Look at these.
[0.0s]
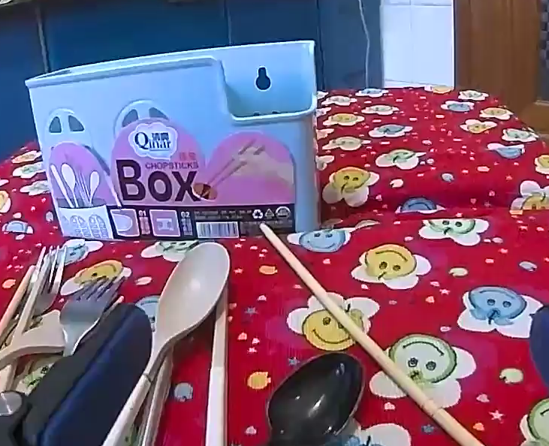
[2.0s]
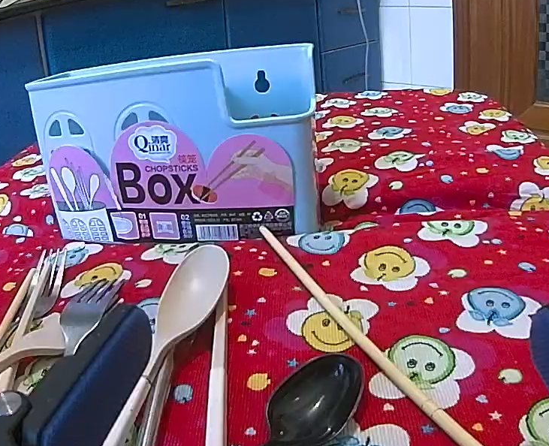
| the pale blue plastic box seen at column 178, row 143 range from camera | 25.9 cm |
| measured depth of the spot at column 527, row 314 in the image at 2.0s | 17.6 cm |
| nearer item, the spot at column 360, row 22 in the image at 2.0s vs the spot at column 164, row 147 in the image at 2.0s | The spot at column 164, row 147 in the image at 2.0s |
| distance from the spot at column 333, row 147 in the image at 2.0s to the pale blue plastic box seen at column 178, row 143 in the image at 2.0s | 16.7 cm |
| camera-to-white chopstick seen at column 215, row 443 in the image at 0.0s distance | 14.0 cm |
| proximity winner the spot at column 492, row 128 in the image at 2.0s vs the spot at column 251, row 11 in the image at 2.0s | The spot at column 492, row 128 in the image at 2.0s |
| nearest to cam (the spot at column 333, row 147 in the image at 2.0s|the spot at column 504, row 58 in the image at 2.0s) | The spot at column 333, row 147 in the image at 2.0s |
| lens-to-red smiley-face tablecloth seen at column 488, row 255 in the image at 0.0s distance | 21.9 cm |
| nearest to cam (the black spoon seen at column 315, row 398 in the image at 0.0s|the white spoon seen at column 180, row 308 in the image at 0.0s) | The black spoon |
